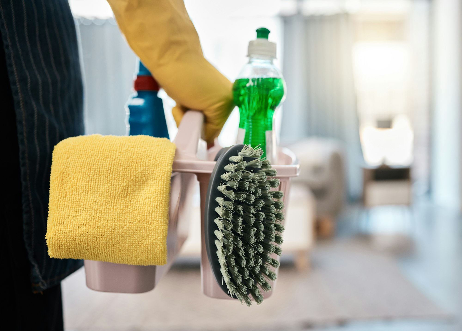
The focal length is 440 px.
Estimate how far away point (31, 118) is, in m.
0.478
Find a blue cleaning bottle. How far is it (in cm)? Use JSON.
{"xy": [145, 107], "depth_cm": 51.7}
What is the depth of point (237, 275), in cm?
39.3
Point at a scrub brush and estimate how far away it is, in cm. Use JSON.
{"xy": [243, 222], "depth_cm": 41.2}
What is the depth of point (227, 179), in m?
0.379
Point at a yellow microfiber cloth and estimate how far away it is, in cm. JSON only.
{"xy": [110, 198], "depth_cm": 41.7}
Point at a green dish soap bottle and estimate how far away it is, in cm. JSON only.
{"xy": [259, 95], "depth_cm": 48.0}
